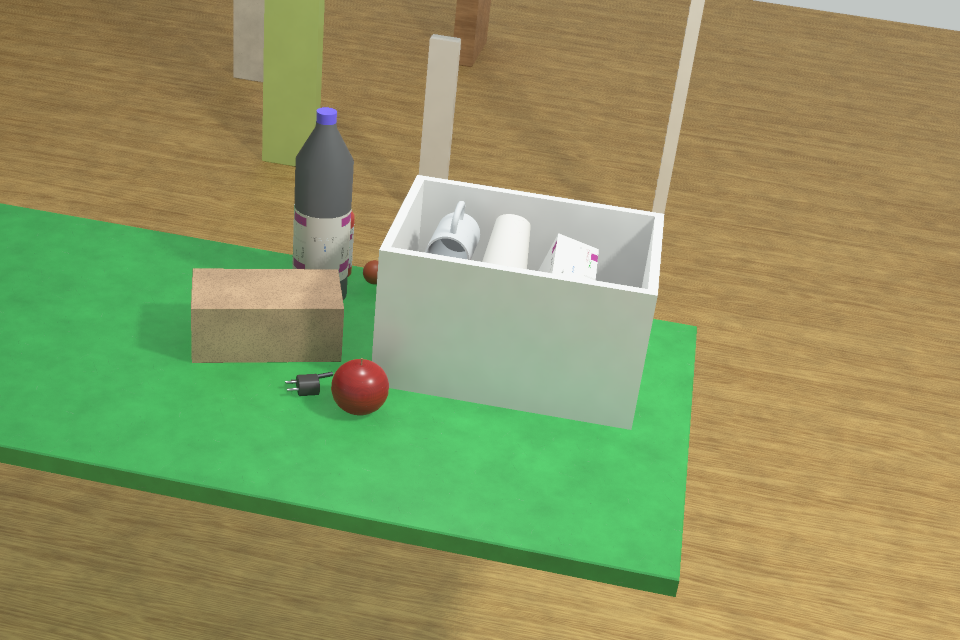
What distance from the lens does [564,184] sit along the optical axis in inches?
158.90

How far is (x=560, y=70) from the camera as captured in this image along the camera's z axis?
495.5 cm

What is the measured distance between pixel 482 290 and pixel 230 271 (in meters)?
0.41

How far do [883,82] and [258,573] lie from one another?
149.04 inches

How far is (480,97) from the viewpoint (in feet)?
15.15

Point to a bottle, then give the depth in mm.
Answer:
[323,200], 1934 mm

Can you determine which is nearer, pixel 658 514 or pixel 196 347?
pixel 658 514

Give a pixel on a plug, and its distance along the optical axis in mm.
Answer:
[305, 385], 1798 mm

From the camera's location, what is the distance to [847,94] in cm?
504.8

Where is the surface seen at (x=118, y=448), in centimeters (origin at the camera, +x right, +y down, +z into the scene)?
(-47.0, 16.7, 166.7)

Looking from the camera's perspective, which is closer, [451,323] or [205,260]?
[451,323]

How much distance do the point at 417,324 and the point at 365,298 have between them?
0.29 m

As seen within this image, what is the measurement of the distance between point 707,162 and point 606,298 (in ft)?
8.85

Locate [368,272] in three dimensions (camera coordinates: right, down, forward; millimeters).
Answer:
(-181, -77, 2083)

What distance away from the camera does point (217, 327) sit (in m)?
1.83

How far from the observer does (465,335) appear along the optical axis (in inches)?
70.34

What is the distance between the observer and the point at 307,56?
3.76m

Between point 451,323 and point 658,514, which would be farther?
point 451,323

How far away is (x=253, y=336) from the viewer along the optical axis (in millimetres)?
1849
